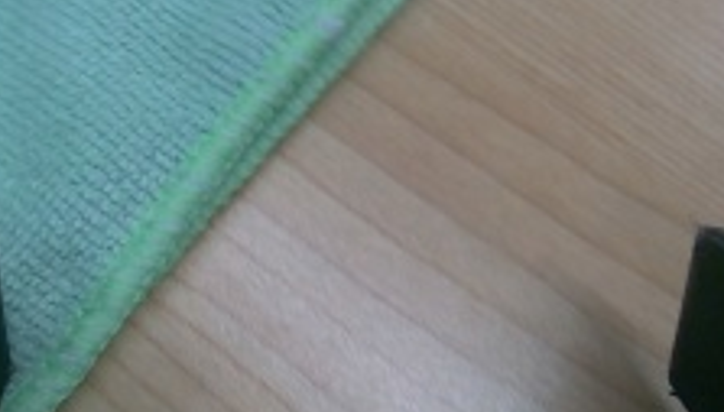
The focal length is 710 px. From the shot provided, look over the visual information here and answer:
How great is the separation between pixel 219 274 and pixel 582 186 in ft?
0.199

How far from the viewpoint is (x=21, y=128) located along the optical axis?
0.108 metres

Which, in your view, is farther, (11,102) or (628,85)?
(628,85)

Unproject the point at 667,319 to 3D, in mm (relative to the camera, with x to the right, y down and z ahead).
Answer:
(46, 17, 113)

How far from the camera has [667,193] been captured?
122 millimetres

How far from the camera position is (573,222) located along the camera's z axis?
0.385 feet

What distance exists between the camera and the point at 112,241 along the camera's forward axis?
0.340 ft

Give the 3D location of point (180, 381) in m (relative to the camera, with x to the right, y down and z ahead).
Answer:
(-0.026, 0.025, 0.097)

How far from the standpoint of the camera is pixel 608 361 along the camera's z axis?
0.108m

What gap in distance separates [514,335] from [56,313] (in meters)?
0.067

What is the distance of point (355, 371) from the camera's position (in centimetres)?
10.2

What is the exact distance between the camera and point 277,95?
11.7 cm

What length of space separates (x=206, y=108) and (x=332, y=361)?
0.046 metres

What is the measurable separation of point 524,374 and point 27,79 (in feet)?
0.299

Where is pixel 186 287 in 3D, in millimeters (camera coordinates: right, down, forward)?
(-26, 12, 103)

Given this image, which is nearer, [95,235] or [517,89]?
[95,235]

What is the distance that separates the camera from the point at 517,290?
0.111 m

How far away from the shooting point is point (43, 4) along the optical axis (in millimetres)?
118

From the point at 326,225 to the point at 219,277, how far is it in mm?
19

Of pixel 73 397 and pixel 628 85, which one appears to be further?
pixel 628 85

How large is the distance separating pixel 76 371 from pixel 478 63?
84 mm
